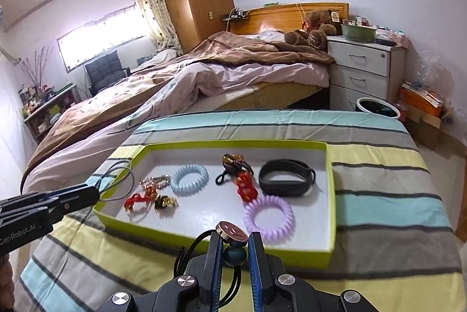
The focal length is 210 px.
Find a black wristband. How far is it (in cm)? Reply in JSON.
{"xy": [282, 188], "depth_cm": 22.6}
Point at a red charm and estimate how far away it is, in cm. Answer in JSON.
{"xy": [245, 188], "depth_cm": 23.9}
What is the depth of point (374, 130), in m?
0.297
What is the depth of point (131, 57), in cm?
224.0
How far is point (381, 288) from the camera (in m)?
0.136
